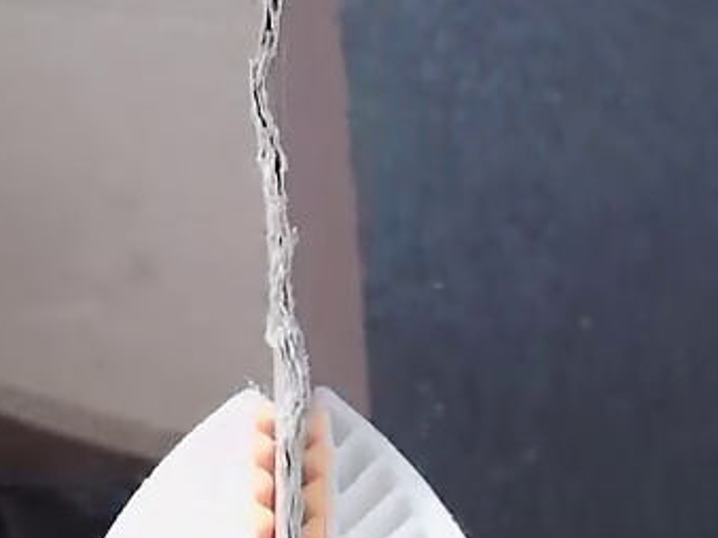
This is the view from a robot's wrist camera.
How far is point column 505, row 270 from where the picture was taken? Answer: 12.2 inches
Which is further off, point column 96, row 481 or point column 494, row 109? Answer: point column 494, row 109
How far is point column 657, row 475 from point column 96, row 481? Answer: 5.5 inches
Of point column 657, row 475 and point column 392, row 115, is the latter farther from the camera? Write 1 for yes and 0 for no. Answer: 1
From where this photo was taken, how far away is point column 494, row 7? Answer: 13.5 inches
Tell me the distance from the viewpoint to point column 697, row 407. Answer: 11.2 inches
